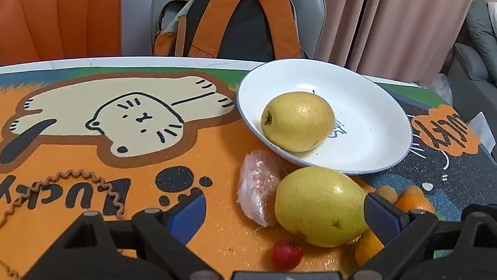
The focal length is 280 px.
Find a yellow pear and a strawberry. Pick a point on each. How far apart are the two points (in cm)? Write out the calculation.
Yellow pear: at (297, 122), depth ≈ 25.8 cm
Strawberry: at (286, 254), depth ≈ 19.3 cm
Gap in the image plane ≈ 10.0 cm
Depth gap = 25.8 - 19.3 = 6.5 cm
Total distance = sqrt(gap in the image plane^2 + depth gap^2) = sqrt(10.0^2 + 6.5^2) = 11.9 cm
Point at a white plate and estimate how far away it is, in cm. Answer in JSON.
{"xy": [375, 138], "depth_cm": 33.4}
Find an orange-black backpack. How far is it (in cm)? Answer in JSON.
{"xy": [233, 26], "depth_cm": 61.9}
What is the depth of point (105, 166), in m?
0.237
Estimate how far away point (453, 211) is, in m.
0.276
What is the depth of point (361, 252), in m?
0.200
